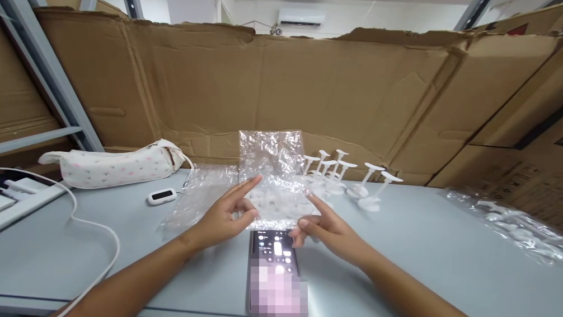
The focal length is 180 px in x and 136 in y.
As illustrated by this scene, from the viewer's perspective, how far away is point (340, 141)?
1.818ft

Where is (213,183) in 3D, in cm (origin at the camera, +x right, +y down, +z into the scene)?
(-18.2, 8.8, 45.2)

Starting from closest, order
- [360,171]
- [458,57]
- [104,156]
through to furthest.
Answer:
1. [104,156]
2. [458,57]
3. [360,171]

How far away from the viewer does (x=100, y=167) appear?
340mm

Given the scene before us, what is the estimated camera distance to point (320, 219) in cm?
30.8

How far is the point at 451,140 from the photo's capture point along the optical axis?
558mm

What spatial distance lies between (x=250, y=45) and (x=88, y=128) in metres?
0.513

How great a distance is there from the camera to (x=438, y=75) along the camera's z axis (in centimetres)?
45.8

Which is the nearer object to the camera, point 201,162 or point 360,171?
point 201,162

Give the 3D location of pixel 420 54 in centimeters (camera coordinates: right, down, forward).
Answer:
(29.2, -29.8, 43.0)

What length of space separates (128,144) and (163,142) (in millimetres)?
184

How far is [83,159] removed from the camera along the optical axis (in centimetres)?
32.4

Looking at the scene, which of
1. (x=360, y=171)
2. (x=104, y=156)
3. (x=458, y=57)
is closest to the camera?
(x=104, y=156)

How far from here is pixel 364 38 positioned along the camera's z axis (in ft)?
1.290

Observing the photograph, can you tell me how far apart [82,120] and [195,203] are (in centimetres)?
42.4

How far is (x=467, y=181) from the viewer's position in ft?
2.139

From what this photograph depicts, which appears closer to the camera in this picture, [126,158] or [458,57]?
[126,158]

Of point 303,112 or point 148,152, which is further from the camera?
point 303,112

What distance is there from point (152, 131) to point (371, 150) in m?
0.656

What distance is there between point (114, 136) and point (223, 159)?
344 mm

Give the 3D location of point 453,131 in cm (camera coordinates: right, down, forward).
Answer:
(43.3, -9.6, 54.1)

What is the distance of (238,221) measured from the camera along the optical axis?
246 millimetres

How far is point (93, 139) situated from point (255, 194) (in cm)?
51.1
